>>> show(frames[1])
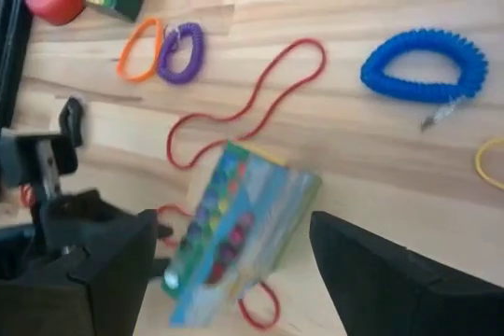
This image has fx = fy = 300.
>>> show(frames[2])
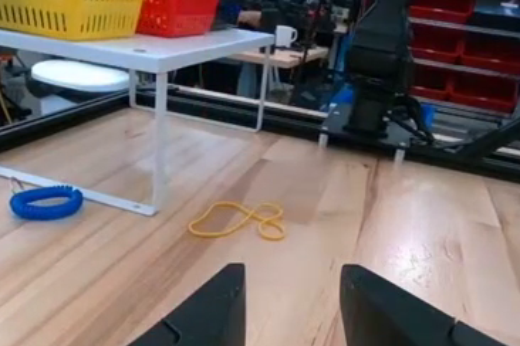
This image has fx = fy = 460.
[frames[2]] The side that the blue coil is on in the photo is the left.
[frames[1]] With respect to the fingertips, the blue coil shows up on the right side of the frame.
